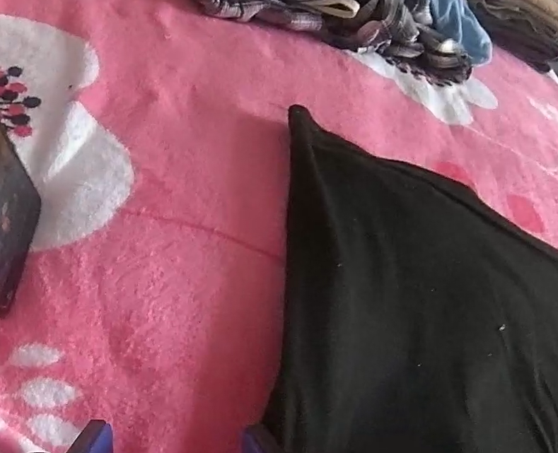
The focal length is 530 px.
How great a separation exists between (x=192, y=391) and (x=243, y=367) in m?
0.025

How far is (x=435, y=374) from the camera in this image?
0.240 metres

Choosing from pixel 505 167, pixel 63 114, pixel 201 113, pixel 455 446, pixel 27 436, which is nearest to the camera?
pixel 27 436

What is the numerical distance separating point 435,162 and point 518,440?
23.0 cm

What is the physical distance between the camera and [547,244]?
387 millimetres

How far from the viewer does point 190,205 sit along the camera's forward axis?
25.1cm

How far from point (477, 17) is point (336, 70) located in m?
0.537

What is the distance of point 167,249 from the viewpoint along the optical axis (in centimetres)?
22.8

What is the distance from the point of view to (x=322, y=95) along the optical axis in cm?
38.1

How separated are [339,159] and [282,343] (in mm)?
128

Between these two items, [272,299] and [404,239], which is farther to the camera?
[404,239]

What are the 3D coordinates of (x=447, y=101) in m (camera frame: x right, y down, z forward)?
(0.174, -0.131, 0.518)

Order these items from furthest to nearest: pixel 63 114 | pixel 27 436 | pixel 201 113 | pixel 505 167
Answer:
pixel 505 167 > pixel 201 113 > pixel 63 114 > pixel 27 436

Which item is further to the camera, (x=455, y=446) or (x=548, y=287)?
(x=548, y=287)

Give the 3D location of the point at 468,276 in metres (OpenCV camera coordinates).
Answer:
(0.113, 0.026, 0.300)

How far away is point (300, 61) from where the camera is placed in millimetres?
406

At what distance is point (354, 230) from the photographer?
0.272m

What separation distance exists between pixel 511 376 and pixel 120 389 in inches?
8.28

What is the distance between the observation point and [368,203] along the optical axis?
0.965ft

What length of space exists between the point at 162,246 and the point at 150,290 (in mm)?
25

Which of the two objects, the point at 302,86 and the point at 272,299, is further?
the point at 302,86

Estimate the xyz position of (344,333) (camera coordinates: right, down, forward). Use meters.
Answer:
(0.029, 0.045, 0.225)

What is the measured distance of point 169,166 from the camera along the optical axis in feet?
0.864
